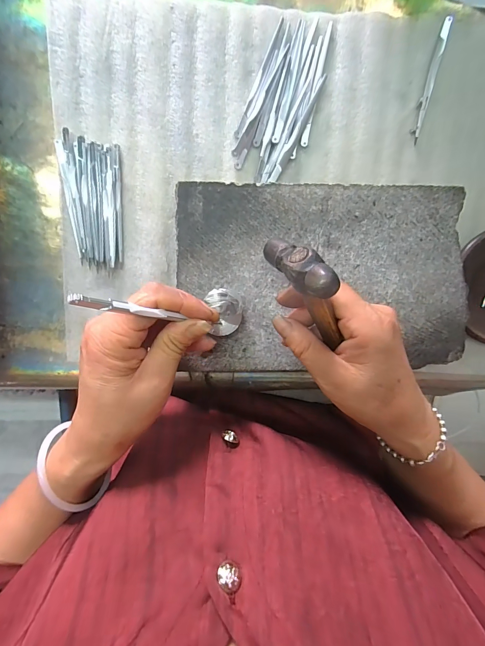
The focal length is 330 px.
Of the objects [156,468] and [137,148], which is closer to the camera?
[156,468]

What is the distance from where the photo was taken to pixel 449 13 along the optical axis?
0.976 ft

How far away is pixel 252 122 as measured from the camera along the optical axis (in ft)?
0.968

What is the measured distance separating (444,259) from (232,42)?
0.261m

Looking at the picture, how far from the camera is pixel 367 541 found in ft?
0.637

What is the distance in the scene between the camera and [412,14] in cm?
29.5

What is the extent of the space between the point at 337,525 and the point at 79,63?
0.410 metres

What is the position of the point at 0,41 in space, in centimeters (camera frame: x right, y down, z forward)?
(-20.8, -24.2, 28.3)

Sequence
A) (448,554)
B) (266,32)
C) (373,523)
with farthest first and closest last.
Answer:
(266,32) → (448,554) → (373,523)

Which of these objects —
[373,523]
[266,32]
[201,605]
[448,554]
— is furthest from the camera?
[266,32]

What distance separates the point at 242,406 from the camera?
349 millimetres

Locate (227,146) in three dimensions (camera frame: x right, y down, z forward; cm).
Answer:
(-1.4, -16.1, 30.1)

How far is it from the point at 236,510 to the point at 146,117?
32.5cm

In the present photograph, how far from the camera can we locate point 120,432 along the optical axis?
0.202m

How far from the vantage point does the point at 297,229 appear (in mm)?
261

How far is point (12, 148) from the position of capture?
0.971ft

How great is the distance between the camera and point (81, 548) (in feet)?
0.639

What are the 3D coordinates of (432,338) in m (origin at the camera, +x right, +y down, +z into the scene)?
(0.162, 0.013, 0.282)

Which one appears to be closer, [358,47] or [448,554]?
[448,554]

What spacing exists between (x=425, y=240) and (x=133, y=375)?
0.247 meters

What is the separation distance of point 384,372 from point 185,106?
10.98 inches

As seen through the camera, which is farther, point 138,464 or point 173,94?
point 173,94
